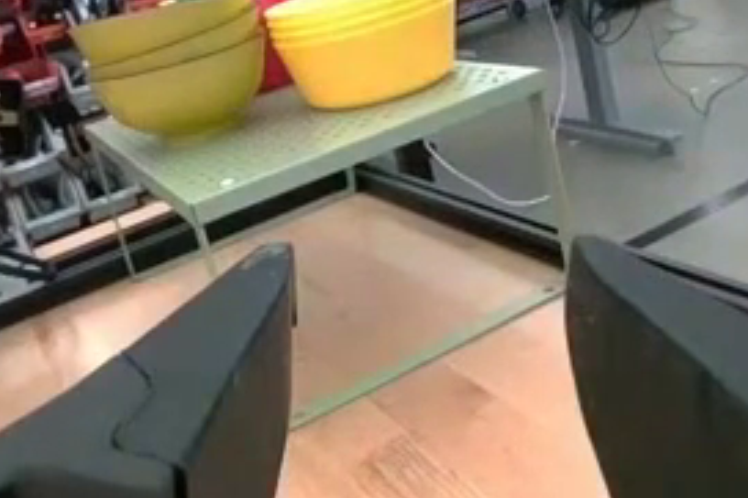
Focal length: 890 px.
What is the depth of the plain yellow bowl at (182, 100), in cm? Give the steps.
Actual span ≈ 9.5 cm
Edges: (105, 109), (259, 78)
Apparent span = √((259 − 105)² + (109 − 78)²) = 157 px
Distance from the camera = focal length × actual span / apparent span = 890 × 9.5 / 157 = 53.9 cm
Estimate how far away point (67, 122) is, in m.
2.32
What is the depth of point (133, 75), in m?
0.52
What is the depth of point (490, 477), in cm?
39.1
